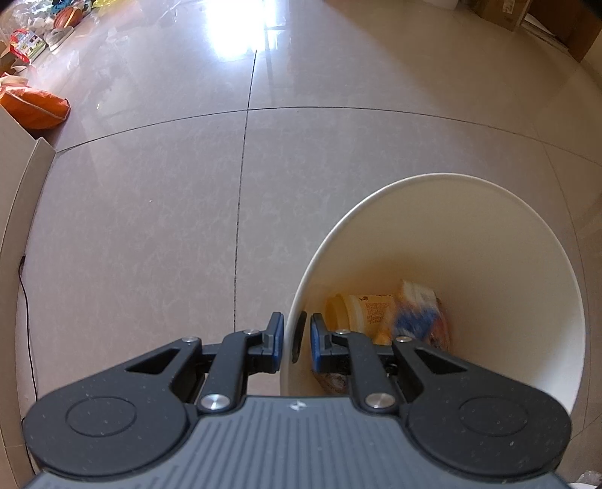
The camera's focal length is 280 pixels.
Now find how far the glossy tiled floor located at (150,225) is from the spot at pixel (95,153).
11.3 inches
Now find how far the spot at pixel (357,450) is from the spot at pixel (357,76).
26.9 inches
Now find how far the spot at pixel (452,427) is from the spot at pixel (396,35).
37.1 inches
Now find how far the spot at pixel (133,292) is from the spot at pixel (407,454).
18.2 inches
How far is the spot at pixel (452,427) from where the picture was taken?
1.9 inches
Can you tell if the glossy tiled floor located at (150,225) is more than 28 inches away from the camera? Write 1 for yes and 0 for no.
0
